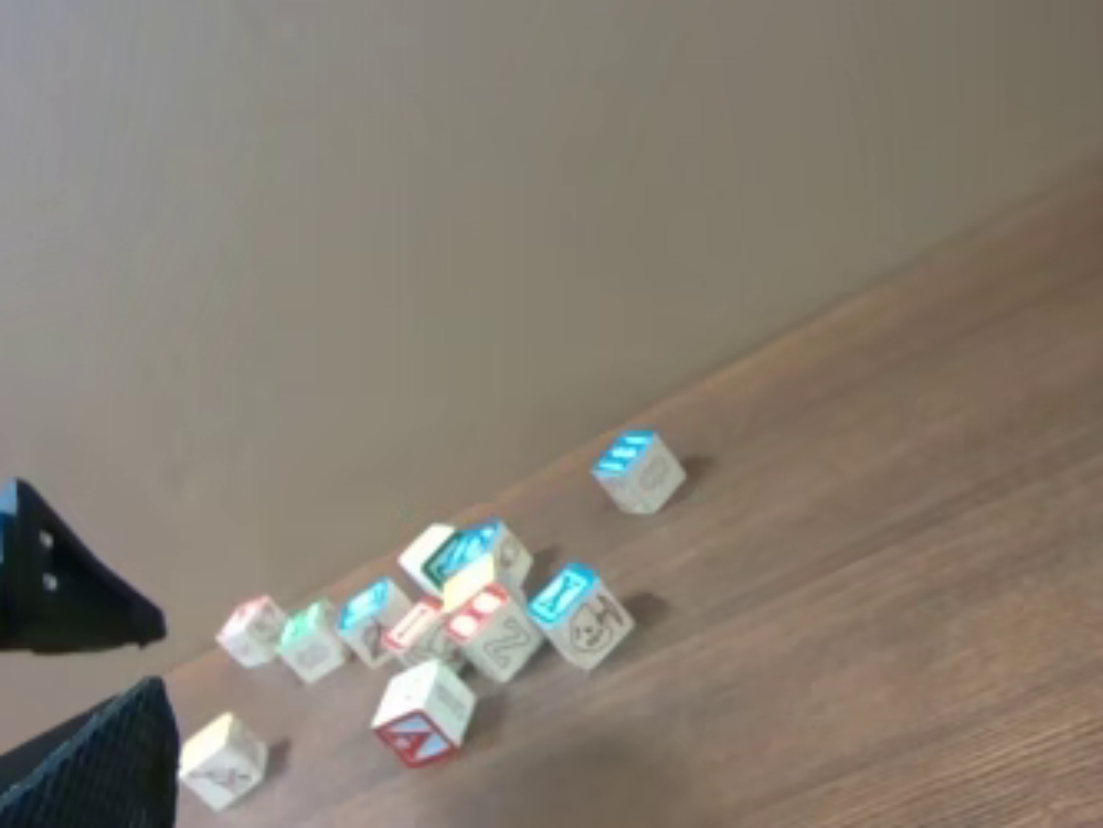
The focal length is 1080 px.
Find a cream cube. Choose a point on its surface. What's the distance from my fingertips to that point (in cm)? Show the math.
Where the fingertips would meet: at (692, 750), depth: about 9.5 cm
Cream cube: at (223, 753), depth: about 54.1 cm
Forward = object depth - fingertip depth = 54.1 - 9.5 = 44.6 cm
Right of the fingertips: about -23.8 cm
Down from the fingertips: about 16.6 cm
Straight-line distance = sqrt(forward^2 + right^2 + down^2) = sqrt(44.6^2 + (-23.8)^2 + 16.6^2) = 53.2 cm
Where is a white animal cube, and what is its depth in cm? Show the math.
Position in the image: (577, 607)
Opposite edges: (550, 586), (611, 647)
Size in pixels = sqrt((611 - 550)^2 + (647 - 586)^2) = 86 px
True size: about 3.7 cm
Distance from the camera = focal length * true size / size in pixels = 1080 * 3.7 / 86 = 46.5 cm
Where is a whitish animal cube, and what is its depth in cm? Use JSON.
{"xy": [634, 471], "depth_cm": 54.5}
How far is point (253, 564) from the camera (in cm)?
72.8
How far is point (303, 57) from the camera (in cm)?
57.6
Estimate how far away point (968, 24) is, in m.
0.563
